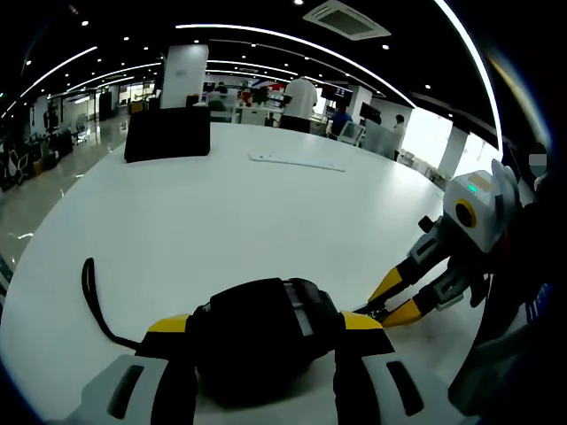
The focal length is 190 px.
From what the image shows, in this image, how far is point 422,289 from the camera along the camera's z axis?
137mm

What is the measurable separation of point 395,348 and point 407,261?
9.7 centimetres

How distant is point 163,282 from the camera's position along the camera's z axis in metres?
0.154

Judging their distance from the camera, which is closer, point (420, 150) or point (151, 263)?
point (151, 263)

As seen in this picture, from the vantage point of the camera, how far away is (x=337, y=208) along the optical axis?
0.336 meters

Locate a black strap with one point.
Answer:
(89, 297)

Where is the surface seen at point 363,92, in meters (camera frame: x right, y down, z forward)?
(3.068, -4.457, 4.674)

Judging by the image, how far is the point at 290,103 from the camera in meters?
2.428

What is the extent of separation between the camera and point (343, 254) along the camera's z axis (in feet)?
0.776

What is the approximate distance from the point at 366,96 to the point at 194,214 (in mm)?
7119

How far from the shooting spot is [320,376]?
0.369 ft

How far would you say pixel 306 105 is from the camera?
238.5 centimetres

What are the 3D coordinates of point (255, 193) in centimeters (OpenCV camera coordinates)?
(-3.0, -5.2, 31.8)

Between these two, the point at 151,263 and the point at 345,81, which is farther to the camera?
the point at 345,81

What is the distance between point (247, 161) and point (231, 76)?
23.058ft

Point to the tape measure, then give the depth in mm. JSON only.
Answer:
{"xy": [258, 332], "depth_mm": 66}

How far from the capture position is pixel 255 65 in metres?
4.683

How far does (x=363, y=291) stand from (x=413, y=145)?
623.9 cm

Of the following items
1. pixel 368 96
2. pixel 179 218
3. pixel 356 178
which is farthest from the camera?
pixel 368 96
